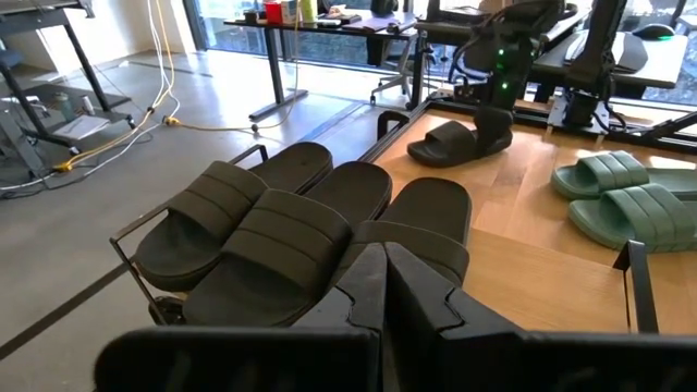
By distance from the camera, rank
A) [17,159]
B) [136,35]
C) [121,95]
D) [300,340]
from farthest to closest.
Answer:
[136,35] > [121,95] > [17,159] > [300,340]

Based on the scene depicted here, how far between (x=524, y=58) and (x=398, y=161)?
29.2 cm

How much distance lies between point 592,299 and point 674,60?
117.2 cm

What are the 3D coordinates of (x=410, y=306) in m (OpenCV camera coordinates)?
(0.012, 0.022, 0.072)

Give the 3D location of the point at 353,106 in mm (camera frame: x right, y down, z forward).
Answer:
(14, -844, 3184)

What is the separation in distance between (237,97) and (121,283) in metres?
2.349

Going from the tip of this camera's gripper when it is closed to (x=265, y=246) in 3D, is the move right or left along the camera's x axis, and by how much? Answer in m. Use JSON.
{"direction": "left", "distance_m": 0.080}

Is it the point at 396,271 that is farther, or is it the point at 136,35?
the point at 136,35

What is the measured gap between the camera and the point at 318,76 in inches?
144.77

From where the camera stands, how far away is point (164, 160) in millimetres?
2508

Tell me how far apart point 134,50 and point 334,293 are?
5579mm

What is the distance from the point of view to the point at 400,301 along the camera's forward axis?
0.081m

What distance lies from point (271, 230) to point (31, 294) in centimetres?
188.0

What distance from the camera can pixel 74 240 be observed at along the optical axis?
1827 millimetres

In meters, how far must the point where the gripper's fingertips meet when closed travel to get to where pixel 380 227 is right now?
0.161

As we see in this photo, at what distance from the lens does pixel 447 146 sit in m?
0.712

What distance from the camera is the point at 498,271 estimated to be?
1.040 feet

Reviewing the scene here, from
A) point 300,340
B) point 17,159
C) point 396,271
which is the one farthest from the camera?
point 17,159

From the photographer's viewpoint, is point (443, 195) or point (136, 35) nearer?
point (443, 195)

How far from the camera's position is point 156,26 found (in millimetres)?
4497

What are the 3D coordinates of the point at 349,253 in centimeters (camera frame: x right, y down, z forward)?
(-0.2, 4.2, 27.6)

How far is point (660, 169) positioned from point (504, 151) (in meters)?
0.271

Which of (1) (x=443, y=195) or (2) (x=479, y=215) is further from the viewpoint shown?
(2) (x=479, y=215)

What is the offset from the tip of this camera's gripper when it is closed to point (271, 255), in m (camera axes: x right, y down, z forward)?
(-0.073, 0.025, 0.168)

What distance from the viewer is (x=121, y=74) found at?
13.289ft

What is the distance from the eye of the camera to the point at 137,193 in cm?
217.8

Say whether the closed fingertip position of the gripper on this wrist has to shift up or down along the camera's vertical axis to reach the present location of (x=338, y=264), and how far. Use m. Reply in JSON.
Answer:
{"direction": "down", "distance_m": 0.033}
